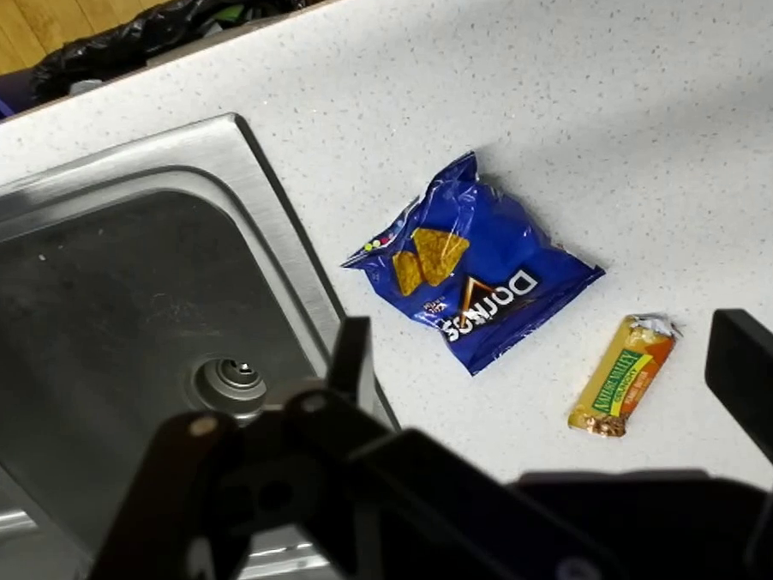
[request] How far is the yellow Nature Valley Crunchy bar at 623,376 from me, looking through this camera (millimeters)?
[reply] 506 millimeters
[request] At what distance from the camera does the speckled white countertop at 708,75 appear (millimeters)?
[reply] 407 millimeters
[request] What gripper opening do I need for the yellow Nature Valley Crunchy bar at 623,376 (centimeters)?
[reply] 4.3 centimeters
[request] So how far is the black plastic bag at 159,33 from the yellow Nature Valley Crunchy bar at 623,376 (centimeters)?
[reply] 70.8 centimeters
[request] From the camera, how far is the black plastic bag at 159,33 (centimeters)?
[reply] 81.3 centimeters
